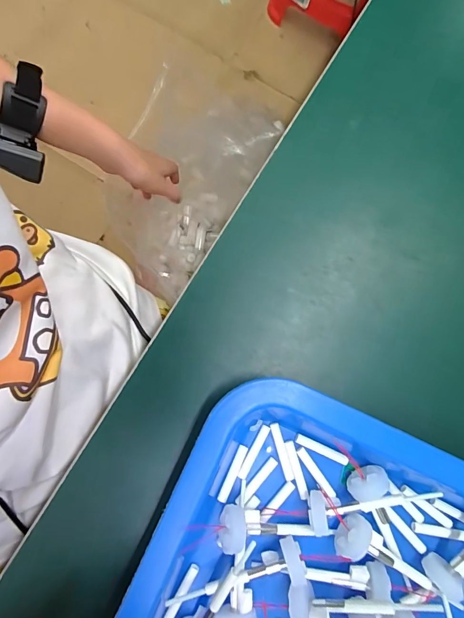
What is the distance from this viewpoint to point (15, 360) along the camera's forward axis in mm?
296

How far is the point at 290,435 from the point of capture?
0.671 ft

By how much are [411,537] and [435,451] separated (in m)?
0.06

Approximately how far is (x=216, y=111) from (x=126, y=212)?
38.5 cm

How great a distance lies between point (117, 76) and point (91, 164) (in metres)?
0.33

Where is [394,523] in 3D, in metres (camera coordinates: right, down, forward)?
(0.087, 0.115, 0.198)

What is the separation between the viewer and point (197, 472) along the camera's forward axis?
0.17m

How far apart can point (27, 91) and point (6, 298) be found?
0.682 feet

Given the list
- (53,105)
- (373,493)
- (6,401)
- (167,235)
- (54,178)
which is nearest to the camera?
(373,493)

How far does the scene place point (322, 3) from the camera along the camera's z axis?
1015mm

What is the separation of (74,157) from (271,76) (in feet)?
2.01

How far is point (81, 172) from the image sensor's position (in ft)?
3.44

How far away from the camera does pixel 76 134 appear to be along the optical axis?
15.05 inches

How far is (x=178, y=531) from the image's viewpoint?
168mm

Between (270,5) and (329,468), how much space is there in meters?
1.35

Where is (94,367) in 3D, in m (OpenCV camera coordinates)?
(-0.132, 0.057, 0.356)

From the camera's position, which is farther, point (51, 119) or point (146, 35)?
point (146, 35)

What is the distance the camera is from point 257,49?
1095 millimetres

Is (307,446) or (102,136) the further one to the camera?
(102,136)

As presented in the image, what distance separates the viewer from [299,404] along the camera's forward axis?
0.18m

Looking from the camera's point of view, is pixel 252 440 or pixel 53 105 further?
pixel 53 105

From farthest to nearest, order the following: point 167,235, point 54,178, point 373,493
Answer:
point 54,178 > point 167,235 > point 373,493

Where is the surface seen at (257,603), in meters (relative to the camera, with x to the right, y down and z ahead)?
(0.012, 0.146, 0.184)
